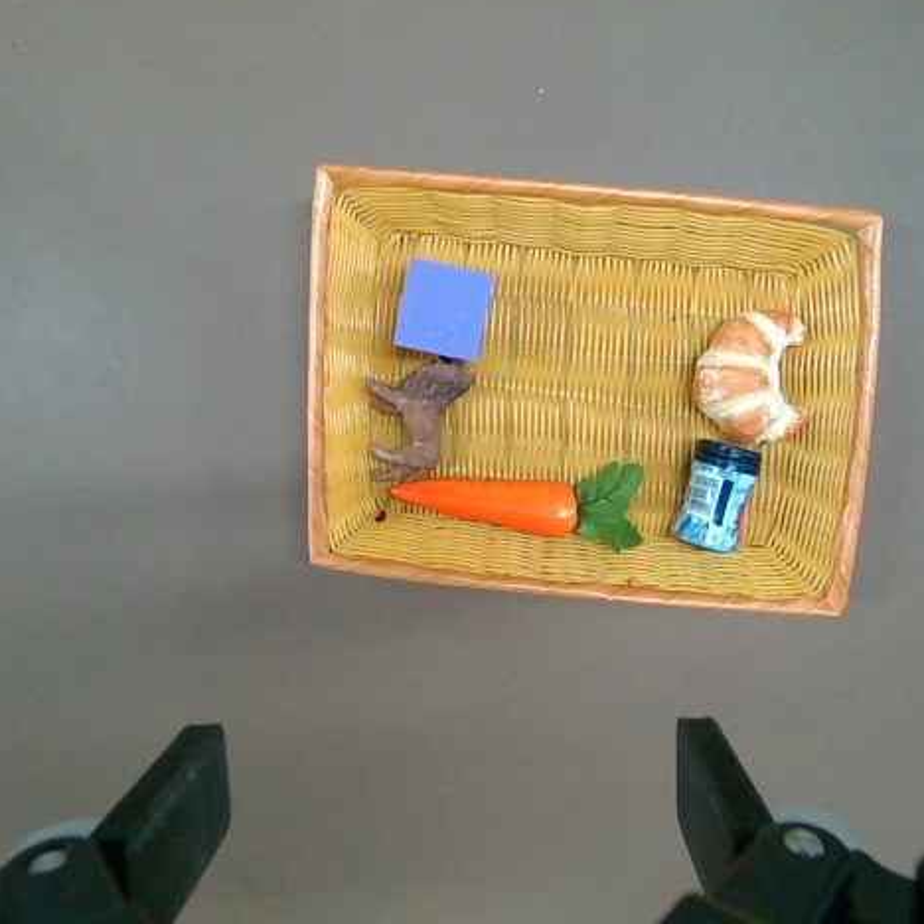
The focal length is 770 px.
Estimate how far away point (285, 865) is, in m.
0.646
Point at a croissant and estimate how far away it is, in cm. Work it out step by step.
Pixel: (735, 372)
Edges: (749, 312), (752, 443)
Span in the image = sqrt((752 - 749)**2 + (443 - 312)**2) = 131 px
True span ~ 9.5 cm
Depth = focal length * true span / span in the image = 770 * 9.5 / 131 = 55.8 cm
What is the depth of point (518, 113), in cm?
57.9
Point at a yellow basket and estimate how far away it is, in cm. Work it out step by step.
Pixel: (616, 281)
Edges: (310, 369), (871, 415)
Span in the image = sqrt((871 - 310)**2 + (415 - 369)**2) = 563 px
True span ~ 39.7 cm
Depth = focal length * true span / span in the image = 770 * 39.7 / 563 = 54.3 cm
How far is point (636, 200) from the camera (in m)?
0.516
